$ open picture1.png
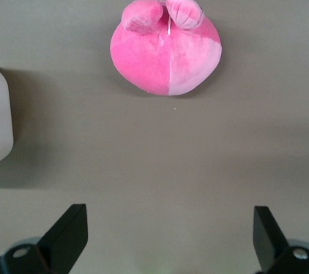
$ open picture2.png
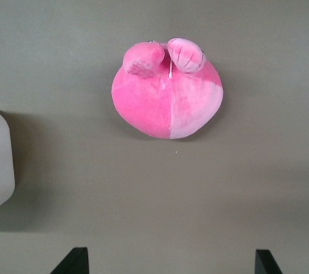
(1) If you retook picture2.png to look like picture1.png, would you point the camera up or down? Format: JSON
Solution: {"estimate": "down"}
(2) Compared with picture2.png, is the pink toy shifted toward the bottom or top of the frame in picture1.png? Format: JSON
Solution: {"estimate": "top"}
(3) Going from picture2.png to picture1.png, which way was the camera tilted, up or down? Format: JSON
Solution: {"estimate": "down"}
